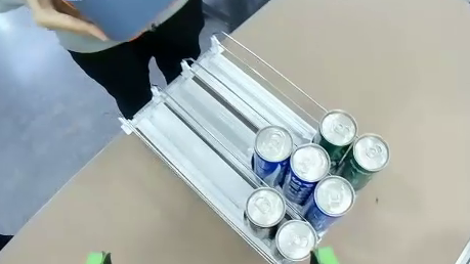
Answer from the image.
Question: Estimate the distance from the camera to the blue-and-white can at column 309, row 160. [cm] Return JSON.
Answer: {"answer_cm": 45.8}

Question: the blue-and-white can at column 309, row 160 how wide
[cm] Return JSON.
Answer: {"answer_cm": 4.3}

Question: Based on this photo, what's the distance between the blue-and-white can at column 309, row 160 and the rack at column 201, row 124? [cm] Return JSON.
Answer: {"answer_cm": 23.8}

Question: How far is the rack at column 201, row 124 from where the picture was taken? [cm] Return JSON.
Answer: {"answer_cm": 64.0}

